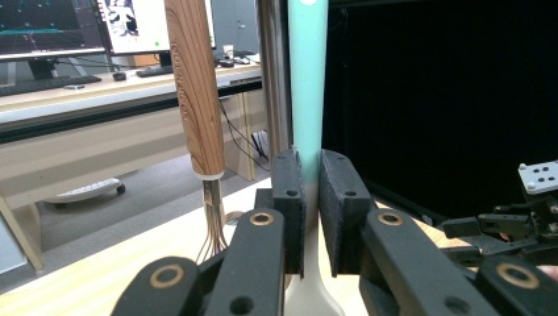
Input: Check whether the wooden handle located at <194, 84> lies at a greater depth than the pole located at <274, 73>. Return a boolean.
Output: false
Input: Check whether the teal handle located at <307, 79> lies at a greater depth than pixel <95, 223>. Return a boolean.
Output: false
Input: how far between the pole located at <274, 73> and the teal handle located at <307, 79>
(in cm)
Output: In the real scene, the pole located at <274, 73> and the teal handle located at <307, 79> are separated by 9.2 cm, point to point.
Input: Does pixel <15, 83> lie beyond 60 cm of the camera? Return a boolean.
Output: true
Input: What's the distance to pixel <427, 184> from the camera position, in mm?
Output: From the viewpoint of this photo, pixel <427, 184> is 1207 mm away.
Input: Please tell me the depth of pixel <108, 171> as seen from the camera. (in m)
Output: The z-distance from the camera to pixel <108, 171> is 1.362 m.
